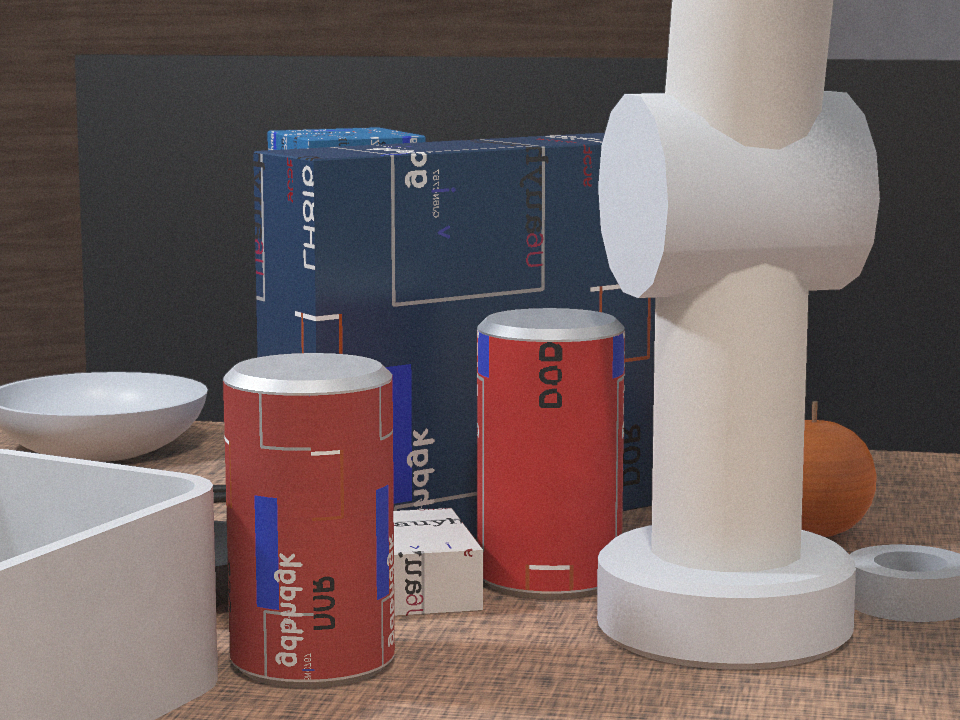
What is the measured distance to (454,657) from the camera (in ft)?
2.71

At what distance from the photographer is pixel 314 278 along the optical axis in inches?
36.51

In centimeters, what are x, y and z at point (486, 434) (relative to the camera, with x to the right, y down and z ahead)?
(0.3, 3.3, 90.3)

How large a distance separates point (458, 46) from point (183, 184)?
2.87m

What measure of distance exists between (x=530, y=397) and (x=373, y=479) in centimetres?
12.2

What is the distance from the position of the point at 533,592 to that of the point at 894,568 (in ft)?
0.54

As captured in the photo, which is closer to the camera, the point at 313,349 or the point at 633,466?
the point at 313,349

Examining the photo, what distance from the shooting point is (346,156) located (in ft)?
3.06

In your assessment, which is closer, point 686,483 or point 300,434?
point 300,434

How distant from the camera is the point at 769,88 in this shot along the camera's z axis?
0.78 m

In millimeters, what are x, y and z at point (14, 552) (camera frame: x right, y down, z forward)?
(-194, 80, 844)

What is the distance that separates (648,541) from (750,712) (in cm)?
12.2

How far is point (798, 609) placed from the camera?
80.8 cm

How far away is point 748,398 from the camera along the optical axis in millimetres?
810

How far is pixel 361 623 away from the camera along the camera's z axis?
0.79 metres

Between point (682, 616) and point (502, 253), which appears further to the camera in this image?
point (502, 253)

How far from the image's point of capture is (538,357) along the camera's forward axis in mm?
880
